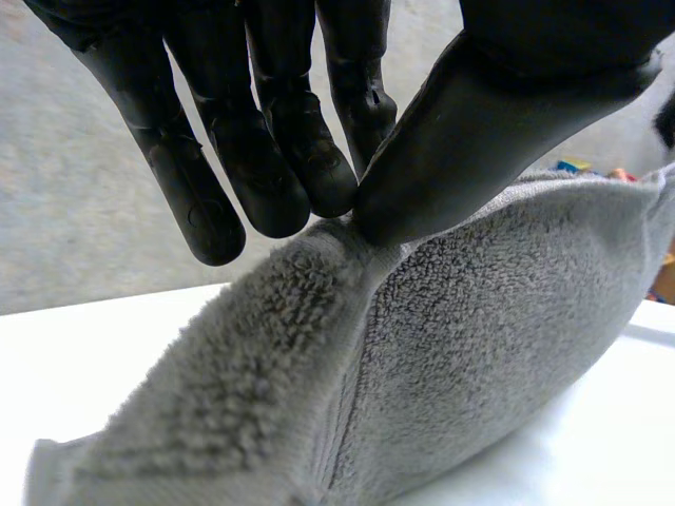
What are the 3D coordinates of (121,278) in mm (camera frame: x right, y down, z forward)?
(-357, 37, 679)

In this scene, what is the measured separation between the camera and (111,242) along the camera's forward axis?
0.660m

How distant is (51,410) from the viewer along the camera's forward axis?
39.7 cm

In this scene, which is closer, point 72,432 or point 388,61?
point 72,432

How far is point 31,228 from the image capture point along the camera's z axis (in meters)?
0.591

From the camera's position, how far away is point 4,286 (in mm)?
584

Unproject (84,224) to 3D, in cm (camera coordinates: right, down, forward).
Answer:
(-39.0, -5.0, 63.2)

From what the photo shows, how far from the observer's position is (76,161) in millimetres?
611

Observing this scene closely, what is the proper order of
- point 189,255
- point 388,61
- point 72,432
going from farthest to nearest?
1. point 388,61
2. point 189,255
3. point 72,432

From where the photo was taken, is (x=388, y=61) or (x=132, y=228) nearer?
(x=132, y=228)

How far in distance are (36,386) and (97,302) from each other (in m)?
0.244

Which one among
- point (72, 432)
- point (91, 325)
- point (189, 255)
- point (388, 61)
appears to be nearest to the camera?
point (72, 432)

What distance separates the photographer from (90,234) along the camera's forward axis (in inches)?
25.14

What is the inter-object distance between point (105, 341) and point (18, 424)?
6.71 inches

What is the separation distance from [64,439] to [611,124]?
6.590 feet

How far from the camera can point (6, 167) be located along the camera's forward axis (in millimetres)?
562

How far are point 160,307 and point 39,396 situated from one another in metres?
0.249

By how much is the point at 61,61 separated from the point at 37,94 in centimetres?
5.7

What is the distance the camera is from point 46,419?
0.386 m

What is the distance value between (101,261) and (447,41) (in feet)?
3.147

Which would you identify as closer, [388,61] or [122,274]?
[122,274]

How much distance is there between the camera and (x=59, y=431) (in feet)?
1.218

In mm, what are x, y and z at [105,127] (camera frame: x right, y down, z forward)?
(-354, -197, 625)
